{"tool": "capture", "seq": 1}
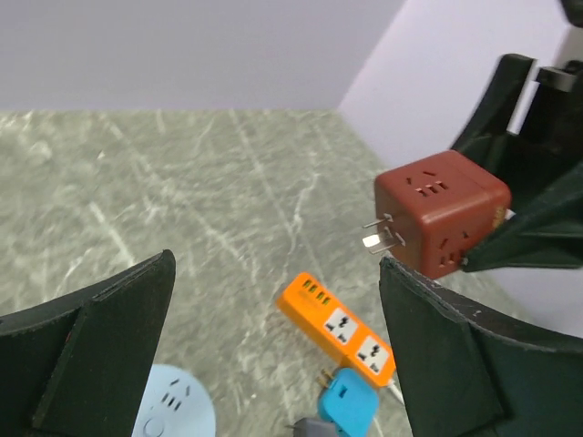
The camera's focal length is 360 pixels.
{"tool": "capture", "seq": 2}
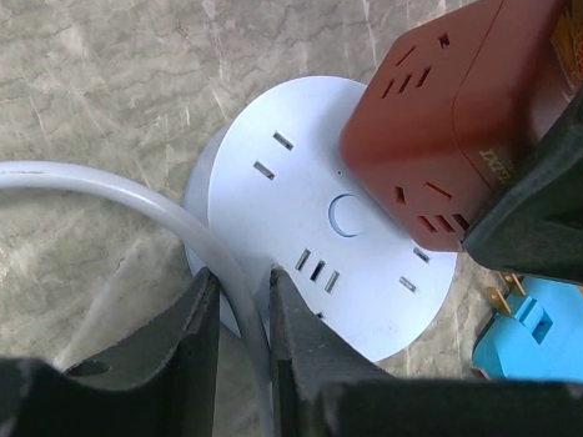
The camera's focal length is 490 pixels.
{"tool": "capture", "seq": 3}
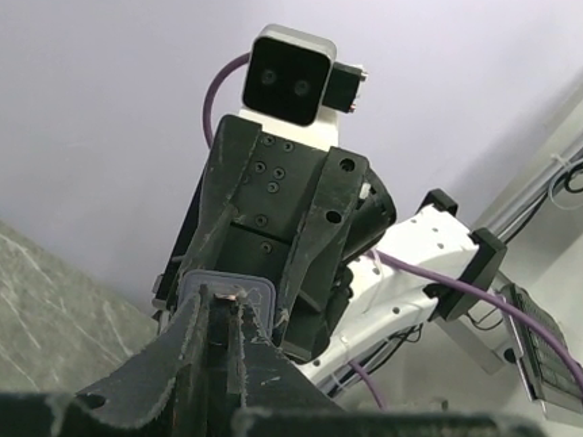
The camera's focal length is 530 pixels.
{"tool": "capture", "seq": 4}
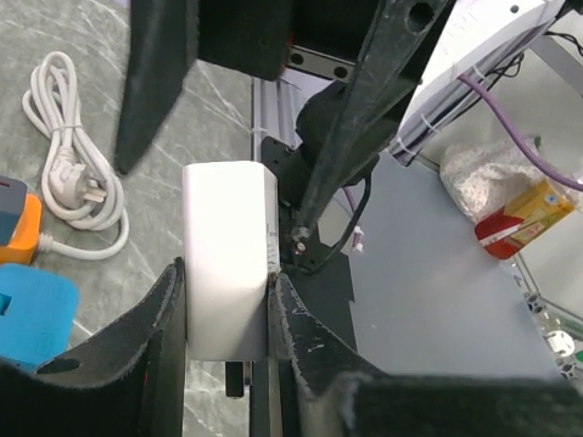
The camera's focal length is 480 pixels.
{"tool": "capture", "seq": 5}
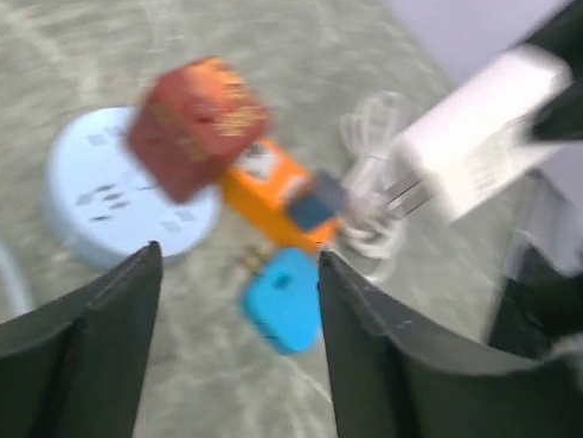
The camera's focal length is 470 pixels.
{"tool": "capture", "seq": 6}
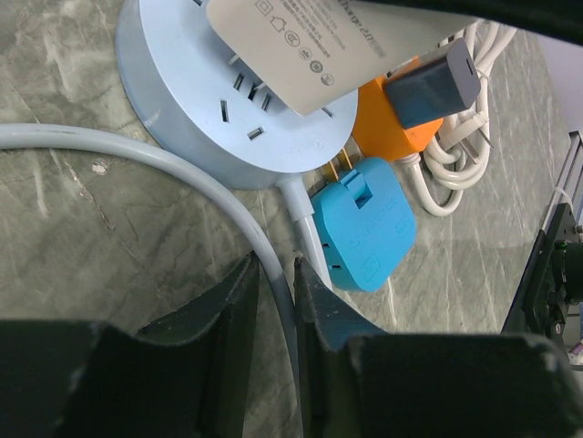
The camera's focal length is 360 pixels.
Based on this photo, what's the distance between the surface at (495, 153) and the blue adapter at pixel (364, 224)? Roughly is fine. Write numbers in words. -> Twenty-four centimetres
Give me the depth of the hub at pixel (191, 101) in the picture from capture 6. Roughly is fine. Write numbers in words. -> Eleven centimetres
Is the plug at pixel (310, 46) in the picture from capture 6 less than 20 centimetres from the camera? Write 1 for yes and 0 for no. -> 1
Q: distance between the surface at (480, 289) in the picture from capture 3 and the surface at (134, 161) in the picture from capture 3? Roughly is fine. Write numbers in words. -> Forty-six centimetres
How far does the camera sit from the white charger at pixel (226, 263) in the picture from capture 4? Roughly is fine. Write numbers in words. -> Fourteen centimetres
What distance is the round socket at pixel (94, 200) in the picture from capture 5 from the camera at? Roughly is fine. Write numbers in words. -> Twenty-four centimetres
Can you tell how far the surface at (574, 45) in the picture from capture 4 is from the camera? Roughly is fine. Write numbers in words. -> Seventy-five centimetres
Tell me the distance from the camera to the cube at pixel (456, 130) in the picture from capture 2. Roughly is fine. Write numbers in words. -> Twelve centimetres
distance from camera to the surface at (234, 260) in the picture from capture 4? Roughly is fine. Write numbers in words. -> Fourteen centimetres
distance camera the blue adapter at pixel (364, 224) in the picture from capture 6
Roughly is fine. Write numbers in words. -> Eighteen centimetres
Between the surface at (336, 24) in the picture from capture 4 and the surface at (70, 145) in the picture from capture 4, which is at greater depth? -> The surface at (70, 145) in the picture from capture 4
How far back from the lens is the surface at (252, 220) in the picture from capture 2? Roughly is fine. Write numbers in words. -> Fifteen centimetres
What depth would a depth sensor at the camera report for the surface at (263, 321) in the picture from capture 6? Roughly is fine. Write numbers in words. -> Fifteen centimetres
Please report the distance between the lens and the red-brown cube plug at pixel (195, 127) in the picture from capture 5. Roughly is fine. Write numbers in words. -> Twenty-three centimetres
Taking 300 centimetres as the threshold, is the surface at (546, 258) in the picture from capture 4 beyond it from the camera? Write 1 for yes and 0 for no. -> 0
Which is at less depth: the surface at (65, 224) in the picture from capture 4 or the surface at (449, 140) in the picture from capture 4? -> The surface at (65, 224) in the picture from capture 4
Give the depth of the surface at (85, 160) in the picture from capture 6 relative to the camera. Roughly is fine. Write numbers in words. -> Twelve centimetres
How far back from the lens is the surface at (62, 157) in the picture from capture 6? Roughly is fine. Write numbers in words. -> Twelve centimetres
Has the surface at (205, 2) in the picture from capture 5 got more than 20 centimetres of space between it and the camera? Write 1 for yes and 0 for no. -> 1
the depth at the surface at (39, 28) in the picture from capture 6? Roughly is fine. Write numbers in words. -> Twelve centimetres
